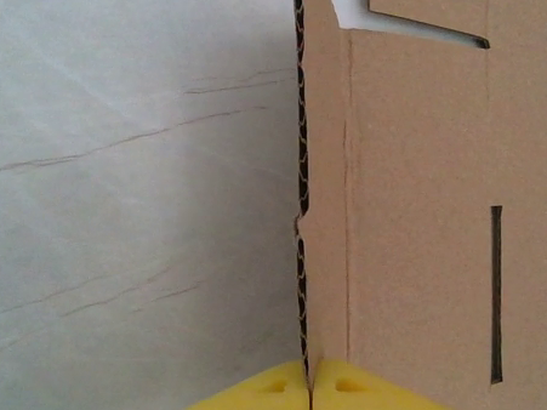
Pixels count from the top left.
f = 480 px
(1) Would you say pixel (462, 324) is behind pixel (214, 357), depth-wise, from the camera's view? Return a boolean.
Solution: True
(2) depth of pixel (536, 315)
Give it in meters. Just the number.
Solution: 0.162
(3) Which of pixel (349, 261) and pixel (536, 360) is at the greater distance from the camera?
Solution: pixel (536, 360)
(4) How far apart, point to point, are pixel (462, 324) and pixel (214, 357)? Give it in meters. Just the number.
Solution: 0.081
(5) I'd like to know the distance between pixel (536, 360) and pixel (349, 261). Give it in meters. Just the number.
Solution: 0.090
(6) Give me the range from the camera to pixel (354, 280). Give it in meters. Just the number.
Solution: 0.129
